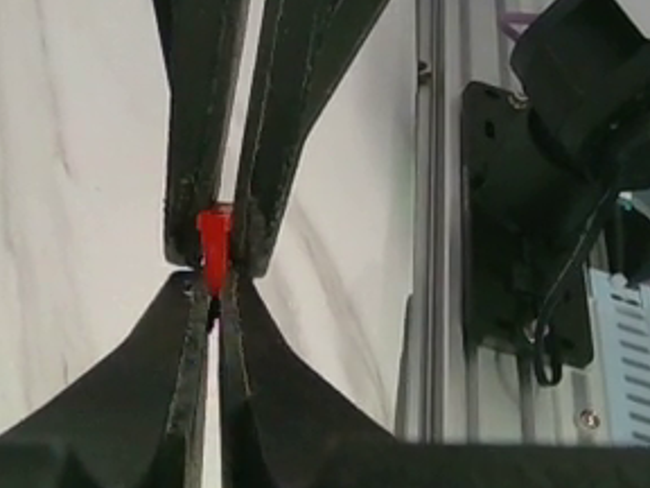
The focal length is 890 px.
So how far away from us is the spot at <493, 274> in this picture, in centimetres? Number only.
49.4
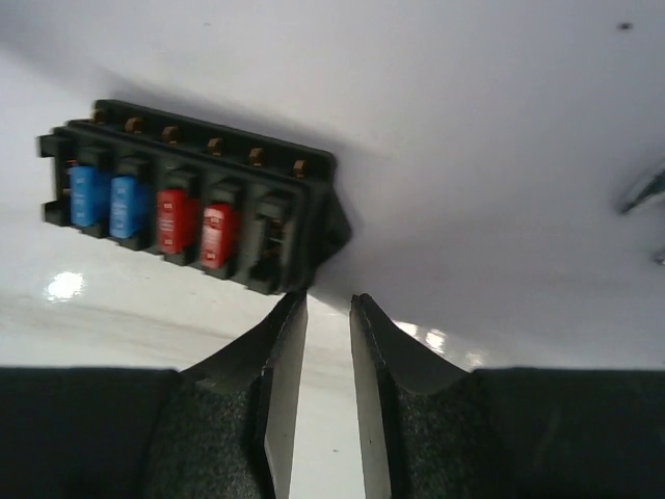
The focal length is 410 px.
So how far away from us is the spot at <310, 262> in this picture, in centimetres? Number only.
14.3
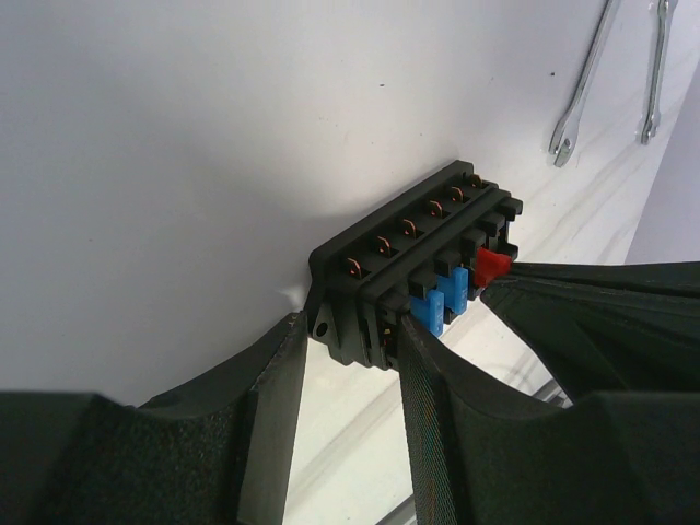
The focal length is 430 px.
So how far away from us is the spot at <692, 303> in this picture, in centimetres? Number only.
12.2
